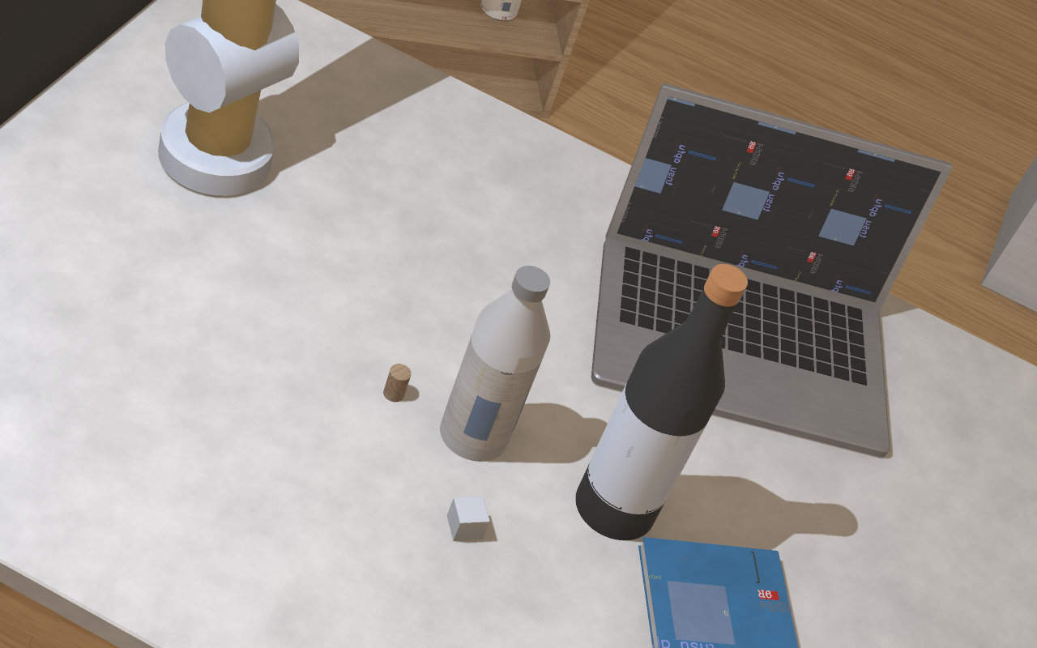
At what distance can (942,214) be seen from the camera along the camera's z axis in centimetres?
335.9

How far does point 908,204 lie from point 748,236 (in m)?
0.17

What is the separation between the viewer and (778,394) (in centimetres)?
162.9

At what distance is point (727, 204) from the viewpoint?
168.9 centimetres

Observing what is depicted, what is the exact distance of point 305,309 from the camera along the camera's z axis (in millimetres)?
1558

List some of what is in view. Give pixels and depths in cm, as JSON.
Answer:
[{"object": "laptop", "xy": [791, 246], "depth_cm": 171.5}]

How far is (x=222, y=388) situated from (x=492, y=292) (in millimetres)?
308

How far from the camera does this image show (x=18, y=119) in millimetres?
1633

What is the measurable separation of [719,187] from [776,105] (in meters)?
1.85

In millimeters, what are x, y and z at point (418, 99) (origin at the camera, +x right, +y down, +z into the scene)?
(-111, -249, 1817)

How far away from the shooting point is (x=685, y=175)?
1671 mm

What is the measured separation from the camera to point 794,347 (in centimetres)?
167.9

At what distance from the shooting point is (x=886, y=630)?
147.5cm

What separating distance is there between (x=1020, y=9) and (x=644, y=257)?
2.64 metres

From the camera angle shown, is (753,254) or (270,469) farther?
(753,254)

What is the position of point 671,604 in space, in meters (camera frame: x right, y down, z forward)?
(0.132, 0.242, 1.415)

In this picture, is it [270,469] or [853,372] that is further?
[853,372]

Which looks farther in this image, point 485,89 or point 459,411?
point 485,89
